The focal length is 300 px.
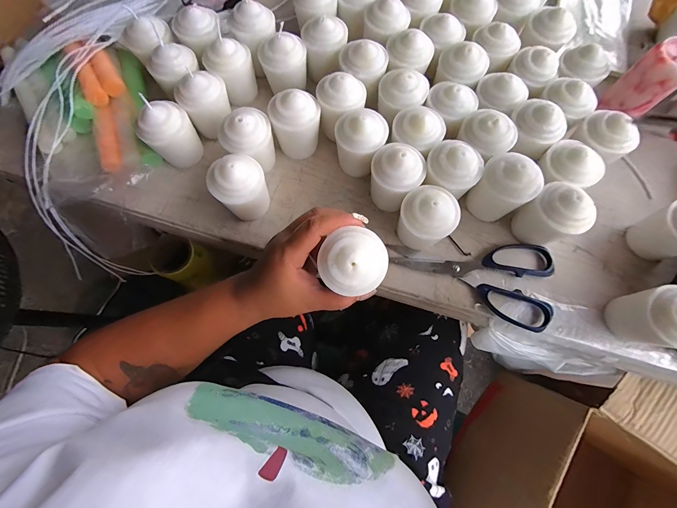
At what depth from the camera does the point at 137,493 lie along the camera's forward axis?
6.42 inches

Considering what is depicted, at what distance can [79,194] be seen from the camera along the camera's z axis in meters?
0.36

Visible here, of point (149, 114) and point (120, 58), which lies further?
point (120, 58)

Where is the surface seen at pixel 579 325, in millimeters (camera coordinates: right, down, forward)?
(259, 77, 326)

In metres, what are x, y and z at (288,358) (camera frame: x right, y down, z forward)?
(-0.077, 0.160, 0.463)

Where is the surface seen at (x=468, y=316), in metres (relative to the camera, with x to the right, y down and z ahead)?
(0.147, 0.071, 0.343)

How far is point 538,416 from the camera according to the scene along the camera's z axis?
1.396 ft

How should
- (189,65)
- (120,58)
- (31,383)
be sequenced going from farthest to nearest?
1. (120,58)
2. (189,65)
3. (31,383)

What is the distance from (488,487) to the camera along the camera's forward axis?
1.370 ft

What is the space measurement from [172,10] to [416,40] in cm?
33.3

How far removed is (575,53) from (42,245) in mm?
1562

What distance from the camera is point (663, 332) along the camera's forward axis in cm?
26.7

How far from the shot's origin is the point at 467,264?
0.34 metres

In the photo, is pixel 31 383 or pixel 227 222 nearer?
pixel 31 383

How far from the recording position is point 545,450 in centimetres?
39.8

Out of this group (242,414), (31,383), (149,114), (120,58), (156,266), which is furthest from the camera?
(156,266)

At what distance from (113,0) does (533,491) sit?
0.82m

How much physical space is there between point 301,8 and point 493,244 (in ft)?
1.25

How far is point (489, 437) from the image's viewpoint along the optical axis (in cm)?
45.2

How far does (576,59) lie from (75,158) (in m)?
0.63

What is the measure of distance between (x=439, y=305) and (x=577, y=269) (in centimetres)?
16.2

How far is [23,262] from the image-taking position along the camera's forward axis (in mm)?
1098
